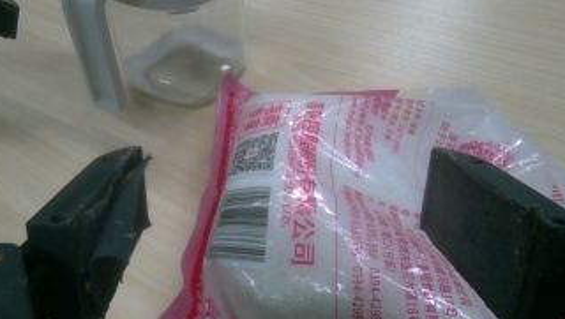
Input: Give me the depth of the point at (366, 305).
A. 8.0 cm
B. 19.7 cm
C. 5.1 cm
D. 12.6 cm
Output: D
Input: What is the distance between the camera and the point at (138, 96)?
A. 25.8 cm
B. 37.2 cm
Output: A
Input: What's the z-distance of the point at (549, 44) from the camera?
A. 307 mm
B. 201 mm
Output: A
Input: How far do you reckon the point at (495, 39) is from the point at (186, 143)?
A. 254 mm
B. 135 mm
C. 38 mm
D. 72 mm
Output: A
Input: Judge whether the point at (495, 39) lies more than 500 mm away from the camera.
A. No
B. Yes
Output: A
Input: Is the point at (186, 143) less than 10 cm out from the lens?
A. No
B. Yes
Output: A
